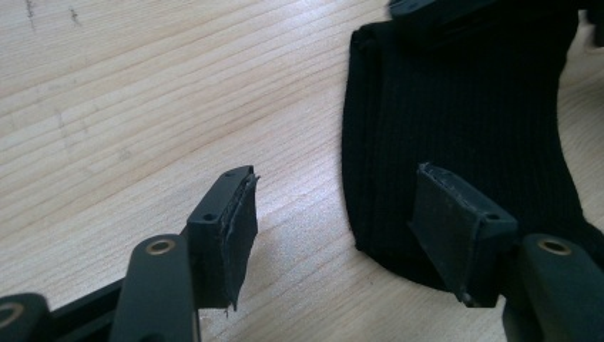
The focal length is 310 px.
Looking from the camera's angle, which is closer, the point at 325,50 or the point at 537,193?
the point at 537,193

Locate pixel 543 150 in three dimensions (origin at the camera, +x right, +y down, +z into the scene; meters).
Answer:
(0.102, -0.009, 0.129)

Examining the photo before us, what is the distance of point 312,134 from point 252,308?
7.8 cm

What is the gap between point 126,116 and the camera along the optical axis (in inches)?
5.70

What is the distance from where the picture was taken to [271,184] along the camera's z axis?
13.3cm

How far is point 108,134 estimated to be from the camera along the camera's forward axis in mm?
140

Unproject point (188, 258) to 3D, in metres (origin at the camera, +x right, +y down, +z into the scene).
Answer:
(-0.022, 0.017, 0.061)

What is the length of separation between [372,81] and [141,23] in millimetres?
132

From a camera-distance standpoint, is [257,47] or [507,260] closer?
[507,260]

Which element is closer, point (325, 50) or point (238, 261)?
point (238, 261)

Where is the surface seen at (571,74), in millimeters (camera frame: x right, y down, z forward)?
(147, -53, 168)

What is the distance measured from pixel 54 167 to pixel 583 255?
17.8 centimetres

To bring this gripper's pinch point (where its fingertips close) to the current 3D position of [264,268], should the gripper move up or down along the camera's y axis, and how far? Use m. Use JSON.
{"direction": "down", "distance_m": 0.030}

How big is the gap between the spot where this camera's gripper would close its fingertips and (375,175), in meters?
0.018

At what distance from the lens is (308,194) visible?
0.131 m

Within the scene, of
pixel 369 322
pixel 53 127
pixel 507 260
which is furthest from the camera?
pixel 53 127

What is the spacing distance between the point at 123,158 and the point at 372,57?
0.411ft

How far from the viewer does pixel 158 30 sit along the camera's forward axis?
17.0 centimetres

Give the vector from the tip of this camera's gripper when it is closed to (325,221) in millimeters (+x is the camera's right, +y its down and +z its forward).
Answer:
(0, 13, 13)

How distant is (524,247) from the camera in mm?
62

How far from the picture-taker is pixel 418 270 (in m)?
0.114

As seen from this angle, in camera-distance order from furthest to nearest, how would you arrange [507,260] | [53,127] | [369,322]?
1. [53,127]
2. [369,322]
3. [507,260]

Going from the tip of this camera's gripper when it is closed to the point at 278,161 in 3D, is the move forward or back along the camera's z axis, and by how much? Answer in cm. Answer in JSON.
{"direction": "forward", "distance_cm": 2.4}

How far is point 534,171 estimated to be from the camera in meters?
0.122

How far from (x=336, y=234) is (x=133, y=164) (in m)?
0.093

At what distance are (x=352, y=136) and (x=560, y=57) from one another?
0.126m

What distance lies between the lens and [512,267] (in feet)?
0.211
